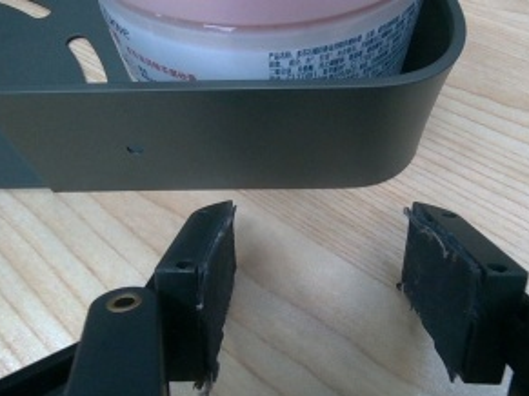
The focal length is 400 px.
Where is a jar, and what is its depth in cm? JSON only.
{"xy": [195, 40], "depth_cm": 8.4}
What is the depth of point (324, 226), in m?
0.118
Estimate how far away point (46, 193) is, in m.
0.124
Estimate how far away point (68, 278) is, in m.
0.110
